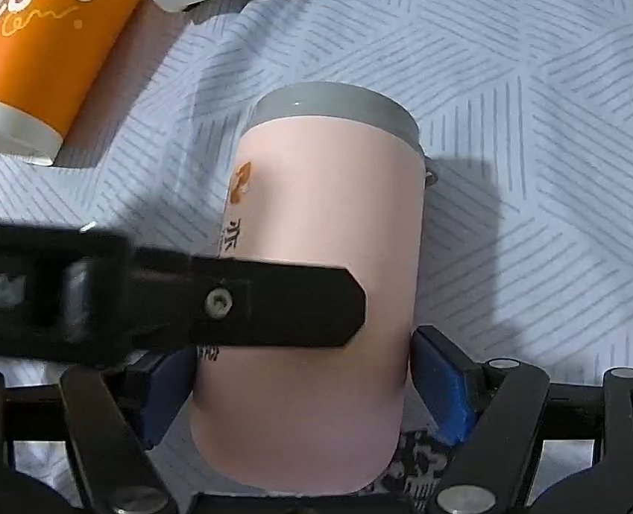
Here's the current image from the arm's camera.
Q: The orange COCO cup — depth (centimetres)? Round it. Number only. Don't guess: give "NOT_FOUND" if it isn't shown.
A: 23
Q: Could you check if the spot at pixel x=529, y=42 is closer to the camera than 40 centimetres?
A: yes
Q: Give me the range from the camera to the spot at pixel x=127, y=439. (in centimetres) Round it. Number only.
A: 7
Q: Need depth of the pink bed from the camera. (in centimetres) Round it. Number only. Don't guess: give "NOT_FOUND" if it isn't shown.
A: NOT_FOUND
